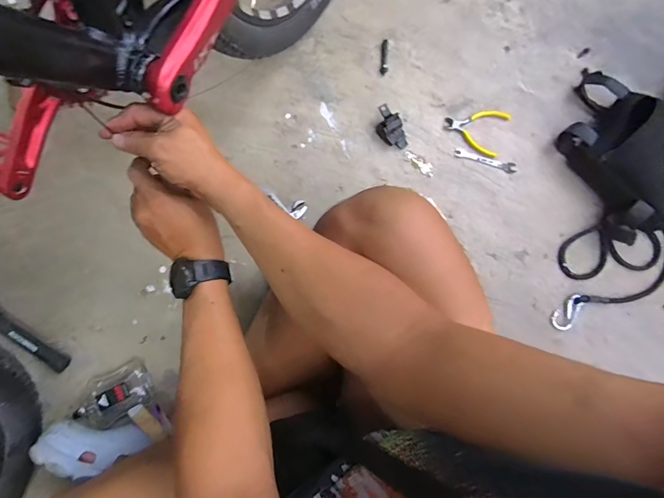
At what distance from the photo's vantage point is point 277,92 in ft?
2.31

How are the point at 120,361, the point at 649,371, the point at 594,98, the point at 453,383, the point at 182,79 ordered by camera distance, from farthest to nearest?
the point at 594,98
the point at 649,371
the point at 120,361
the point at 182,79
the point at 453,383

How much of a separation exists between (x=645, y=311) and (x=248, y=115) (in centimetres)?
78.9

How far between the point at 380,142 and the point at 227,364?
493 mm

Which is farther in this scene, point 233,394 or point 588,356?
point 588,356

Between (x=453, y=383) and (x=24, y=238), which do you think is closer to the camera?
(x=453, y=383)

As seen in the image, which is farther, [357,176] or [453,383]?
[357,176]

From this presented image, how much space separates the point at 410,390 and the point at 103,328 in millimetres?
523

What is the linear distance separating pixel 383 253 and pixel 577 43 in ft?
2.31

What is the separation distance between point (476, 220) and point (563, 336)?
0.805 ft

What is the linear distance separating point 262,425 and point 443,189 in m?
0.51

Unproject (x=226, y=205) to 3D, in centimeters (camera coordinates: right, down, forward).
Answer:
(-10.9, -4.5, 37.5)

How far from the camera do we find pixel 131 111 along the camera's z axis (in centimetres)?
36.3

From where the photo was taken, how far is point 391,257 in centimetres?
40.4

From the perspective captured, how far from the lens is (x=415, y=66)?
0.74m

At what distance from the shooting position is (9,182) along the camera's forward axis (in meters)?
0.38

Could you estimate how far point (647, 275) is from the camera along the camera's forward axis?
2.407 ft

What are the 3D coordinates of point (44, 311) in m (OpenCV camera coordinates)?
(-0.487, 0.105, 0.583)

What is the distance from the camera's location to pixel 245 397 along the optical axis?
0.37 meters

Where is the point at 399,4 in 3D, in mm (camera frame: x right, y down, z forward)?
(131, -488, 766)

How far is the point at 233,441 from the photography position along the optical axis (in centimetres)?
33.5

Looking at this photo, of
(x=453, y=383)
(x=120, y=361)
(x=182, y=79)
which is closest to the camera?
(x=453, y=383)

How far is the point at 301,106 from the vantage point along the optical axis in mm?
703
